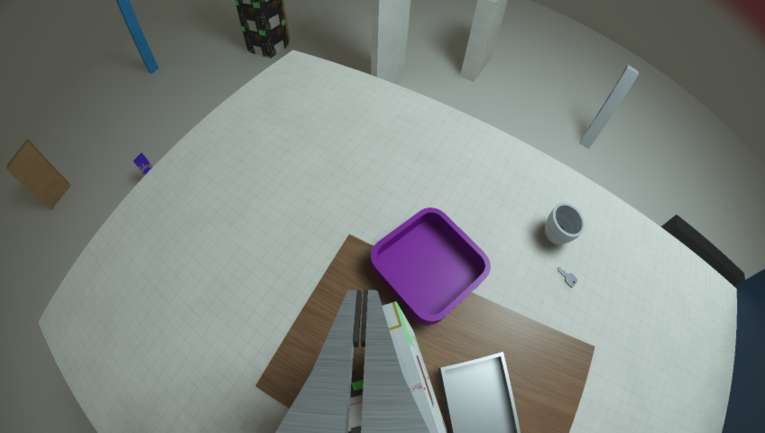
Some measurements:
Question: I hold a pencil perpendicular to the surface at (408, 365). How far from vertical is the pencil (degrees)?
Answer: 11

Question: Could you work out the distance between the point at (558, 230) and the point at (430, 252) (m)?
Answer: 0.187

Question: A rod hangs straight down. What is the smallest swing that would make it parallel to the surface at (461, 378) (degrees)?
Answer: 90

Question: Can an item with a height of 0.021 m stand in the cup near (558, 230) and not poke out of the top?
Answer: Yep.

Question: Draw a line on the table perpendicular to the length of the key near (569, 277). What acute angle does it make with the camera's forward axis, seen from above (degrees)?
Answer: 49

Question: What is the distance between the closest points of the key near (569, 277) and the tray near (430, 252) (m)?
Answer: 0.120

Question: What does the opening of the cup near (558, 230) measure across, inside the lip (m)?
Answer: 0.048

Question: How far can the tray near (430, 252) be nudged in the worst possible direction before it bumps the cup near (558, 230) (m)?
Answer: 0.116

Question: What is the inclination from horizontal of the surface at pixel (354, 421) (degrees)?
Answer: 0

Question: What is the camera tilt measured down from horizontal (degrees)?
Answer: 60

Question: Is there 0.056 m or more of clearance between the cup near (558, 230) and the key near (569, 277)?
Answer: Nope.

